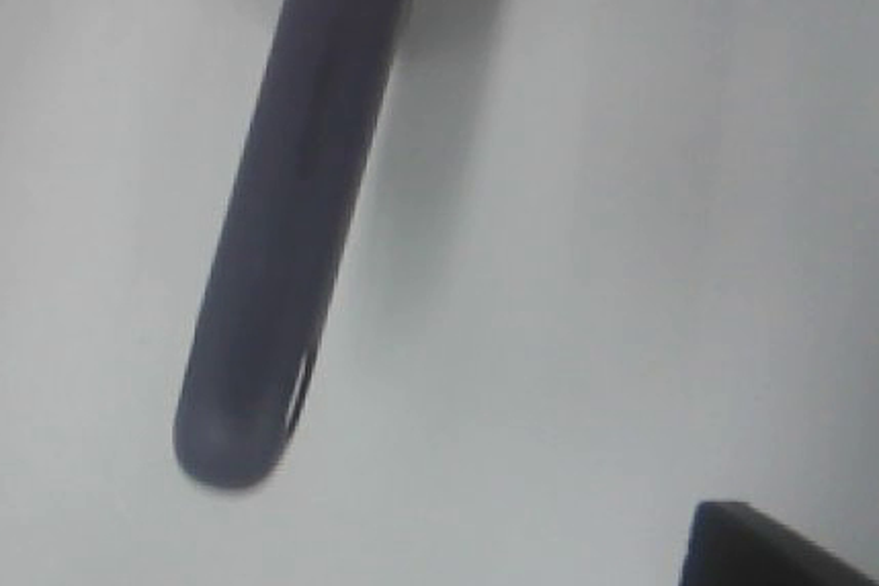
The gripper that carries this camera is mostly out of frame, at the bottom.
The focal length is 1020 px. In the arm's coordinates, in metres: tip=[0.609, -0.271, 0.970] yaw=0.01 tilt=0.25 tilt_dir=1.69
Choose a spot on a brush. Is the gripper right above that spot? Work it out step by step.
Brush: pixel (316, 160)
Where the gripper would land: (297, 395)
Offset right in the picture ≈ 0.004 m
Offset up in the picture ≈ 0.051 m
Picture right, in the arm's axes = (cos(yaw), sin(yaw)) = (cos(0.01), sin(0.01)) = (1.000, 0.010)
Picture up, in the arm's axes = (-sin(yaw), cos(yaw)) = (-0.010, 1.000)
Move = offset right × picture right + offset up × picture up = 0.004 × (1.000, 0.010) + 0.051 × (-0.010, 1.000) = (0.003, 0.051) m
Target = tip + move = (0.609, -0.271) + (0.003, 0.051) = (0.612, -0.220) m
Length of the move = √(0.003² + 0.051²) = 0.051 m
Lined up (within 0.02 m)? 0.051 ≥ 0.02, so no
